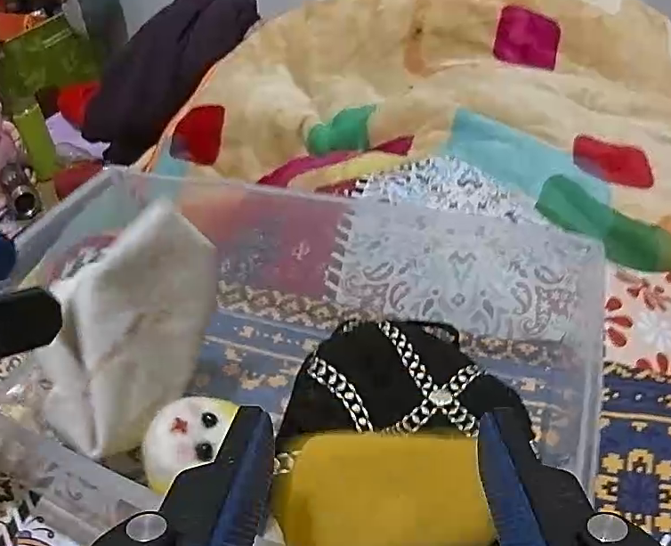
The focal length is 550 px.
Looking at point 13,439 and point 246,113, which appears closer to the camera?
point 13,439

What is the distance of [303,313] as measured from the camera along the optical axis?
0.29 meters

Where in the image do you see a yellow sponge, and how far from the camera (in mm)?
[387, 497], 135 mm

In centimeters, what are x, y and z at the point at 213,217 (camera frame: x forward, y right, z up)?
(27.9, -6.3, 2.9)

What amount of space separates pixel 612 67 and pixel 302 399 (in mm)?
648

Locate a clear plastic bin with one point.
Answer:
(476, 233)

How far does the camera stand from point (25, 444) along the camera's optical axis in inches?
5.64

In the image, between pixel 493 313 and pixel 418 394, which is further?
pixel 493 313

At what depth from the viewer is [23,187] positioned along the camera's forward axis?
923mm

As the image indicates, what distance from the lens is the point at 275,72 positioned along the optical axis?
752 millimetres

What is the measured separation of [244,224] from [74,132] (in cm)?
101.7

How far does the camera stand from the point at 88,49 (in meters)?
1.57

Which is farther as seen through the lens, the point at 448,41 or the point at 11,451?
the point at 448,41

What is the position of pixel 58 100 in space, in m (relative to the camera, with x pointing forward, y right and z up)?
(1.160, -0.670, 0.416)

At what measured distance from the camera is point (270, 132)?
2.238 feet

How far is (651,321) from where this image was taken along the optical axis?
27.1cm

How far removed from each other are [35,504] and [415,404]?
17.3 centimetres

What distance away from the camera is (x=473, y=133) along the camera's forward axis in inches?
19.22

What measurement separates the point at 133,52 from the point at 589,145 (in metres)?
0.76

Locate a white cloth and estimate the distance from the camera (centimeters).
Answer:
(129, 323), 19.2 centimeters
